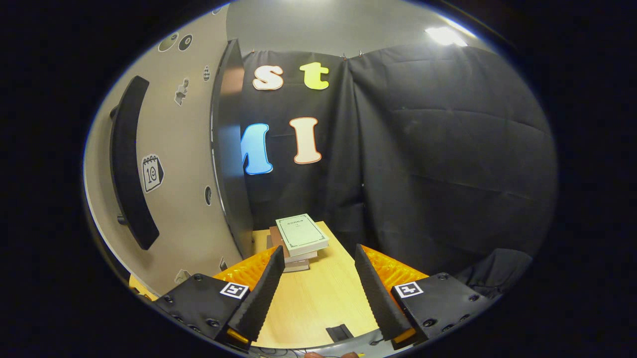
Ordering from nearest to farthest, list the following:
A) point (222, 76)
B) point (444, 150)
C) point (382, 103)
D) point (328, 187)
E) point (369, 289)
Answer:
point (369, 289)
point (222, 76)
point (444, 150)
point (382, 103)
point (328, 187)

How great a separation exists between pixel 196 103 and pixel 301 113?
706mm

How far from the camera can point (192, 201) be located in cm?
20.2

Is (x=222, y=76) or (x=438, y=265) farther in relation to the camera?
(x=438, y=265)

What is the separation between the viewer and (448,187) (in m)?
0.546

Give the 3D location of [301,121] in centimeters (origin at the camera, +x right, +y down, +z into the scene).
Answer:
(-10.3, -39.2, 83.3)

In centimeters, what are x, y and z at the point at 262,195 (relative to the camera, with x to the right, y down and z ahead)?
(-31.4, 8.0, 82.5)

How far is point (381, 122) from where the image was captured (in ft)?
2.477

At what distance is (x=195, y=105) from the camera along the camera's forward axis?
0.622ft

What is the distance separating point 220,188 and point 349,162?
29.26 inches

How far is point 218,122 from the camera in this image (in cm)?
29.1

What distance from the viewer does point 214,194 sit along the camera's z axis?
0.307m

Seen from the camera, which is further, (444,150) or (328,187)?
(328,187)

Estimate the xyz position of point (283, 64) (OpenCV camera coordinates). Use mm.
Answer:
(-222, -823, 701)

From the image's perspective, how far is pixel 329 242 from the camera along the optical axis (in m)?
0.725

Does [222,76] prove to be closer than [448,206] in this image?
Yes

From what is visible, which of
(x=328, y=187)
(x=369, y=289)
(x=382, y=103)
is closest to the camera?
(x=369, y=289)

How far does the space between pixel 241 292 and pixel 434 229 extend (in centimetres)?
84.9

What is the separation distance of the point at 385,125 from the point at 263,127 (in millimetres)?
639

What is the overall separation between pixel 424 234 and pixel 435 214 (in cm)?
13.9

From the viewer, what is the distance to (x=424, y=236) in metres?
0.651

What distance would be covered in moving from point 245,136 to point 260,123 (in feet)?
0.372

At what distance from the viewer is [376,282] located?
0.263 ft
